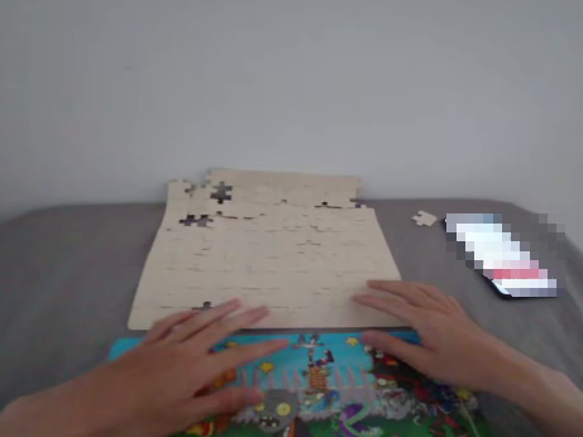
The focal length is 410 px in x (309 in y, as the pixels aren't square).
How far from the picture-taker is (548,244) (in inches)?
19.84

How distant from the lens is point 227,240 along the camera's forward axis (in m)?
0.47

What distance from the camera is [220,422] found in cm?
30.4

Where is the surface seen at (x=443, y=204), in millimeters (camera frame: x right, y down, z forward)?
(215, -27, 570)

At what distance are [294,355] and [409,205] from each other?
323 mm

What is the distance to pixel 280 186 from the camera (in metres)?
0.53

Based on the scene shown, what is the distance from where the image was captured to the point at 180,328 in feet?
1.07

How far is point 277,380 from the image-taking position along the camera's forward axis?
33.6 cm

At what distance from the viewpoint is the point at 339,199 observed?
0.54 meters

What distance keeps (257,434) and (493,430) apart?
17.9cm

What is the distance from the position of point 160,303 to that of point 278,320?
113 millimetres

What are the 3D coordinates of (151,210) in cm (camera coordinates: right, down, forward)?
(-16.8, -1.4, 49.0)

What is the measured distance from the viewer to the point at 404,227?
52.1 cm

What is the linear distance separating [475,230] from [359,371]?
0.28 metres

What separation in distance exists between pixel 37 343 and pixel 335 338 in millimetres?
252

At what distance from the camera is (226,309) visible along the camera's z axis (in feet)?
1.15

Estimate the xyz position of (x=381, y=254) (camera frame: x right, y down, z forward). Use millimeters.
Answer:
(107, 56, 475)

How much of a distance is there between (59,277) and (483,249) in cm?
47.5
